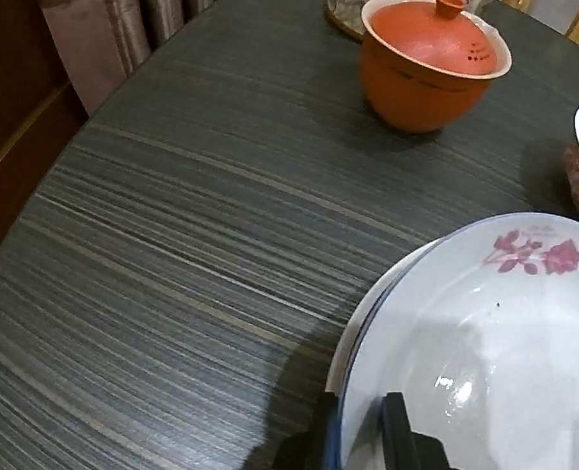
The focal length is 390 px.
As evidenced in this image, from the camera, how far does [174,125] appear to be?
9.55 inches

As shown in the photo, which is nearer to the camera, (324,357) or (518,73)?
(324,357)

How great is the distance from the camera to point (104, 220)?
0.21 metres

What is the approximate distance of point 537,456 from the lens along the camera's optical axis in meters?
0.12

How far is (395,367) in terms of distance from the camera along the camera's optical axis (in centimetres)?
12.0

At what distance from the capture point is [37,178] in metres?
0.77

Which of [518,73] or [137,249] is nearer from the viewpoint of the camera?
[137,249]

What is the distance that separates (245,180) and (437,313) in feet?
0.44

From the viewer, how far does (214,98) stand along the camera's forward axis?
0.25 m

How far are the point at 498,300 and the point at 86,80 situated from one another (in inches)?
32.55

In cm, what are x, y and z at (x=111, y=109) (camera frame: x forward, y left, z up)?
(25.1, 12.9, 9.2)

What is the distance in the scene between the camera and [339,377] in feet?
0.47

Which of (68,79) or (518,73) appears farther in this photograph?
(68,79)

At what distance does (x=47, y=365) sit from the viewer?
6.68 inches

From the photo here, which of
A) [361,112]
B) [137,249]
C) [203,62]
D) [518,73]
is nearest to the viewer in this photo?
[137,249]

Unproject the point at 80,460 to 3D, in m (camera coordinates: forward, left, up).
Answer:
(0.149, 0.108, -0.101)

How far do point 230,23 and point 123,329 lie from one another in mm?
256

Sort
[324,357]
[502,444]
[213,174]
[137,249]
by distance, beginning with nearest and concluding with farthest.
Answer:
[502,444]
[324,357]
[137,249]
[213,174]

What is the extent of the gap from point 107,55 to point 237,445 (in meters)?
0.71

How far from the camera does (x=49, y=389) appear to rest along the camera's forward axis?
0.538 feet

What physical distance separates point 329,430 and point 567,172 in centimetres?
23.3

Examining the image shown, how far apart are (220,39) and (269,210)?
0.561ft

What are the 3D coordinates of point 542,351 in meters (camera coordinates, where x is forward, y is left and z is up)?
(0.135, -0.106, -0.047)
